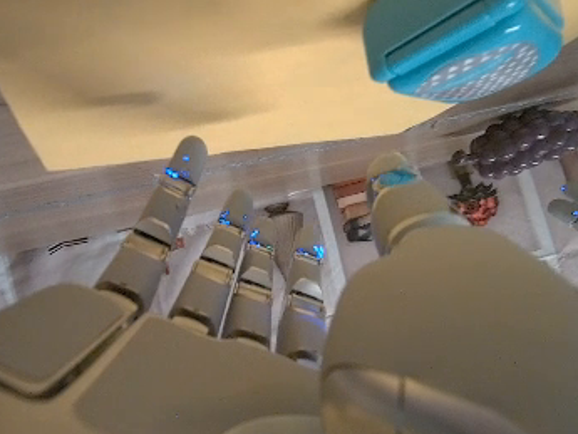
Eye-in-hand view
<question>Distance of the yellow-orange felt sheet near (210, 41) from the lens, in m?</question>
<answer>I'd say 0.135 metres.</answer>
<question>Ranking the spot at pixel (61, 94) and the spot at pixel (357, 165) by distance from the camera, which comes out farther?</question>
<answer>Farther: the spot at pixel (357, 165)</answer>
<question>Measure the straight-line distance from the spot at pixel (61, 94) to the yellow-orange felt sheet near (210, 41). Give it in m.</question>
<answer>About 0.063 metres, straight-line.</answer>
